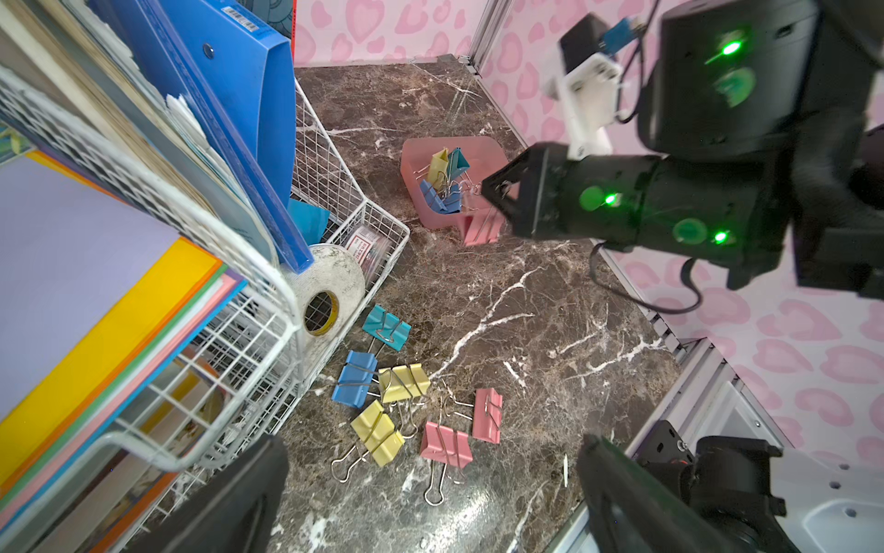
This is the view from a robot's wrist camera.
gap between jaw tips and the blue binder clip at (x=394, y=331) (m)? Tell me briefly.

0.250 m.

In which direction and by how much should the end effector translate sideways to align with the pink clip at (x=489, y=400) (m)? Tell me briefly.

Best guess: 0.067 m right.

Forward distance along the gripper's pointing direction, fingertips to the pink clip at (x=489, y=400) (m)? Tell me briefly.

The pink clip at (x=489, y=400): 0.195 m.

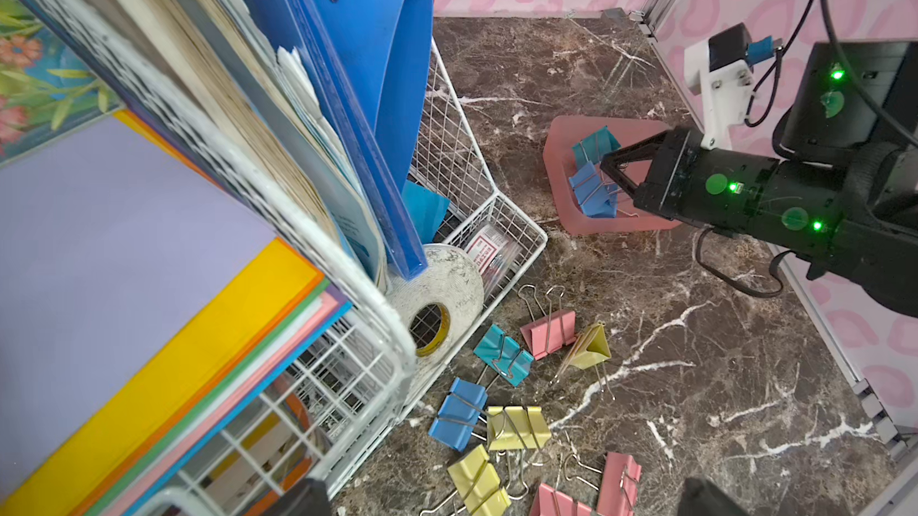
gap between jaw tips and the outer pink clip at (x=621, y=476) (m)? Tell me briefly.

0.264 m.

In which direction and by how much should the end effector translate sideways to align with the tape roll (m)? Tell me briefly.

Best guess: 0.051 m left.

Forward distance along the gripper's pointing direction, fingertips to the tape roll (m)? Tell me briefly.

The tape roll: 0.184 m.

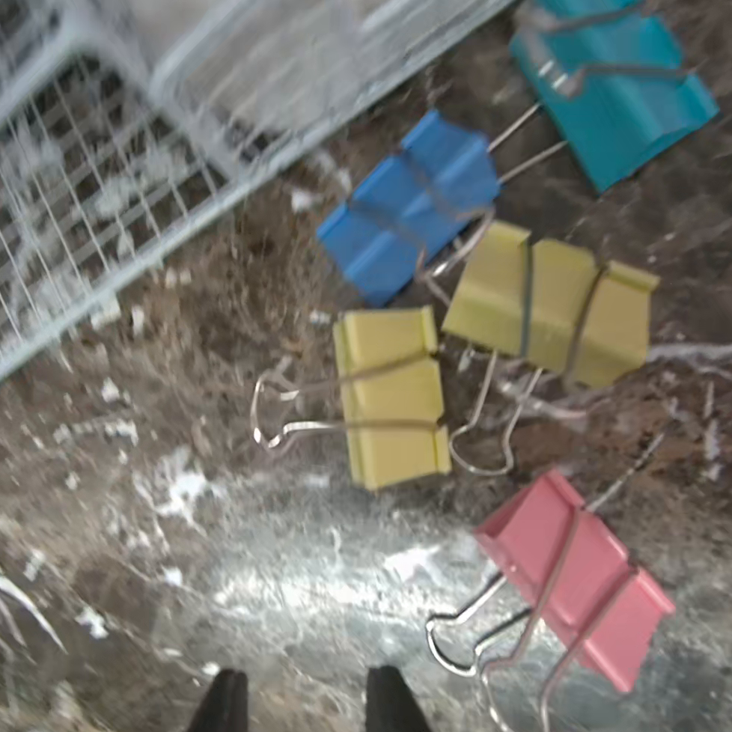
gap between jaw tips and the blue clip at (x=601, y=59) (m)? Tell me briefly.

0.162 m.

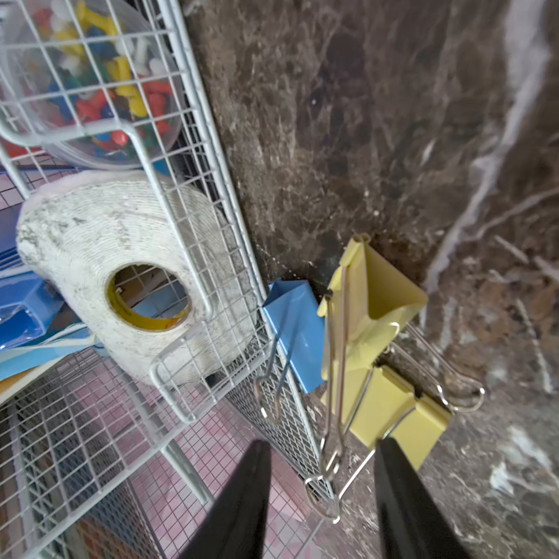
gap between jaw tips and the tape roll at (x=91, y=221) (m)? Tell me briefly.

0.137 m.

